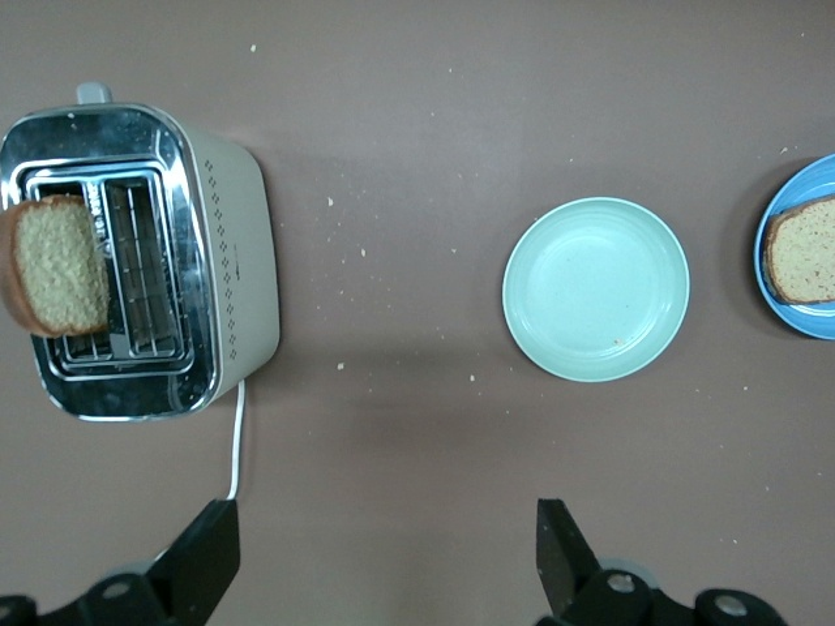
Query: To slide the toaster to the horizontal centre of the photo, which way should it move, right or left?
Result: Right
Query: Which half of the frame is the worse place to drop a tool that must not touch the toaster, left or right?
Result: Left
